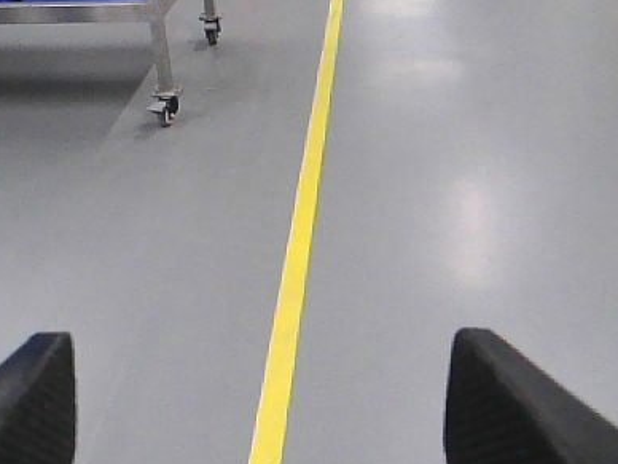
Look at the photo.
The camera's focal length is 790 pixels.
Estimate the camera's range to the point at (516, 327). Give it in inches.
Estimated at 64.3 inches.
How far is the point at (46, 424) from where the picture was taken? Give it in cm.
Its depth is about 10.4 centimeters.
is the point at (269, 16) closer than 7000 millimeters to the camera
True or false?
True.
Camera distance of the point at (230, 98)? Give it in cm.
The depth is 263.2 centimeters.
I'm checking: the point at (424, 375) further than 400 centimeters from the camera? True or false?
False.
